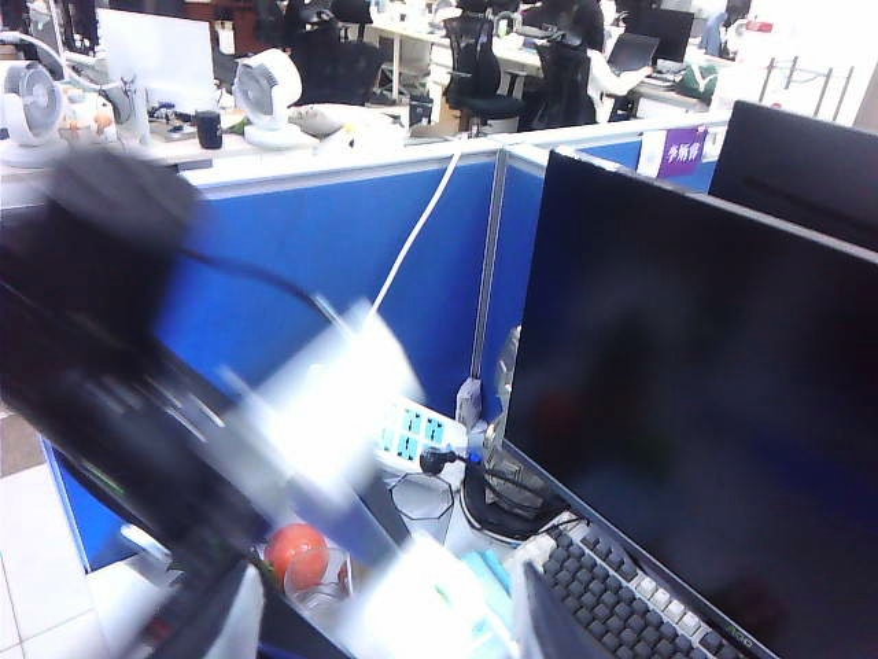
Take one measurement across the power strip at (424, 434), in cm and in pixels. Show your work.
Physical size ≈ 9.2 cm
Endpoints: (410, 471), (433, 412)
Size in pixels = sqrt((433 - 410)^2 + (471 - 412)^2) = 63 px
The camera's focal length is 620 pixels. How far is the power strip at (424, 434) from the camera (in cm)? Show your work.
Distance = focal length * physical size / size in pixels = 620 * 9.2 / 63 = 90.5 cm
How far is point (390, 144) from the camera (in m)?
2.38
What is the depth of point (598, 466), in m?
0.63
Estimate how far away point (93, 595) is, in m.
0.73
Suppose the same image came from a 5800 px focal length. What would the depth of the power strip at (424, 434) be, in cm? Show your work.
Distance = focal length * physical size / size in pixels = 5800 * 9.2 / 63 = 847.0 cm
